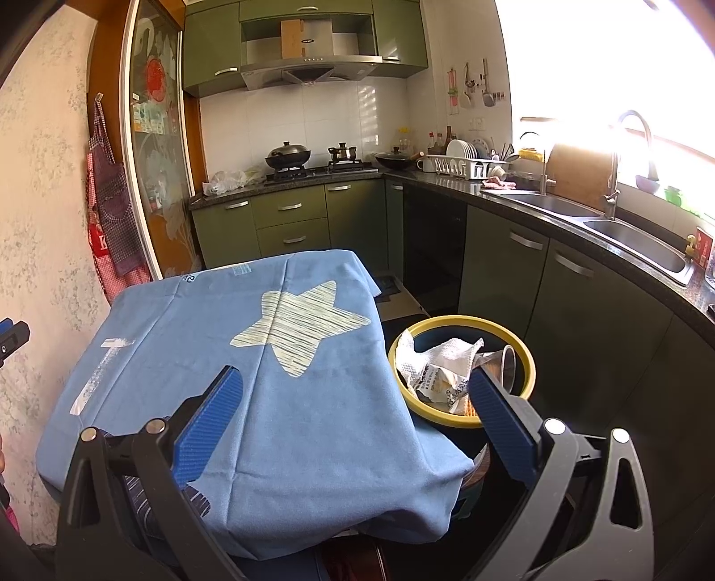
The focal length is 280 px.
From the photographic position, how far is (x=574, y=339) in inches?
21.54

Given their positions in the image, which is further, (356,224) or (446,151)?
(356,224)

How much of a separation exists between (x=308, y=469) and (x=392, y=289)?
1697 millimetres

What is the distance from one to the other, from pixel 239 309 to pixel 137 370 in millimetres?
222

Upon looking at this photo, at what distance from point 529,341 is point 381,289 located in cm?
123.5

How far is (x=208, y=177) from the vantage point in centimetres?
182.3

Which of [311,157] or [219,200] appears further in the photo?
[311,157]

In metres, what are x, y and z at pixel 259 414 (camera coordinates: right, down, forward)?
(-0.107, 0.137, 0.272)

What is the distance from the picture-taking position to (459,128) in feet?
5.02

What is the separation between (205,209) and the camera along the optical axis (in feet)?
4.88

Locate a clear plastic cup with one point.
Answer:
(507, 362)

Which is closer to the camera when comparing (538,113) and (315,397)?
(315,397)

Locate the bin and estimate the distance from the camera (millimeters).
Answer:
(462, 370), 361 millimeters

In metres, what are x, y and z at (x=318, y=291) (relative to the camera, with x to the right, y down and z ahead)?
(-0.067, -0.001, 0.502)

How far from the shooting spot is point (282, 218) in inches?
64.86

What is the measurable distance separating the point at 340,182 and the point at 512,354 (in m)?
1.53

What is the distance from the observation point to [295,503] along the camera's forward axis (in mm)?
182

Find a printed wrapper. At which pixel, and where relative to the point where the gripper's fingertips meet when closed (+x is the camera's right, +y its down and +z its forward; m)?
[439, 387], offset (0.115, 0.094, 0.218)

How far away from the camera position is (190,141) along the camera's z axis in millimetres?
1472

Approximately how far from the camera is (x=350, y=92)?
5.861 feet

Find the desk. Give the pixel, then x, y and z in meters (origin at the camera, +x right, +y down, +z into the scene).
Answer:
(250, 357), at (-0.146, 0.091, 0.358)
